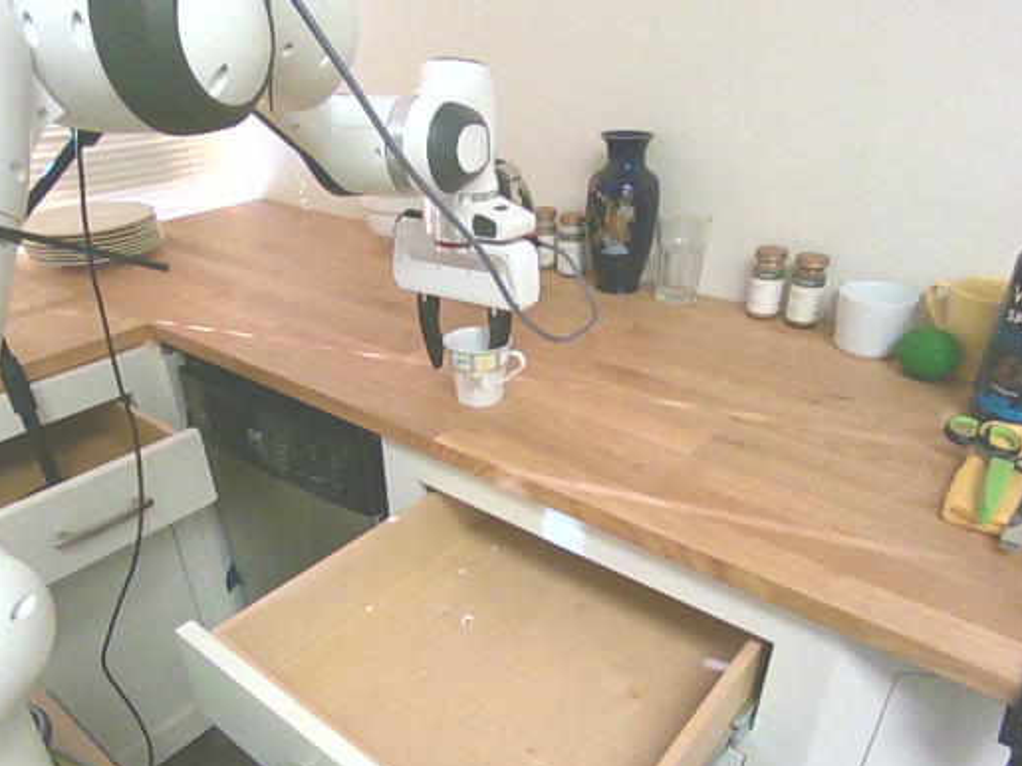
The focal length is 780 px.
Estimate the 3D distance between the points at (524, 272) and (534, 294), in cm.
3.2
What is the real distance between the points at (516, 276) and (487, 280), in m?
0.05
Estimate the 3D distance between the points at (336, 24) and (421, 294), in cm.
43.8
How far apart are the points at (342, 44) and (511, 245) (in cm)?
32.6
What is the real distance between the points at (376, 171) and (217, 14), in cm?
39.9
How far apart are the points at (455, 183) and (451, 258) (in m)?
0.14
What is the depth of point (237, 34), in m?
0.39
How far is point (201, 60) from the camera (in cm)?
38.3
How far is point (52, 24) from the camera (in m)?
0.38
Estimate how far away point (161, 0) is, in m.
0.36
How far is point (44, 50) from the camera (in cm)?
38.8
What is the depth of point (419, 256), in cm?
93.6
